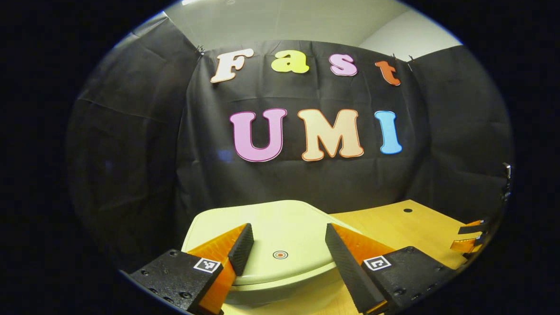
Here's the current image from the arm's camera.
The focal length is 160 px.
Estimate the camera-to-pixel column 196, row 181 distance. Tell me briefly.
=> It's 753 mm away.
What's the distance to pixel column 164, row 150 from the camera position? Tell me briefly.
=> Estimated at 611 mm.
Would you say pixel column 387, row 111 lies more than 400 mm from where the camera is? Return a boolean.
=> True
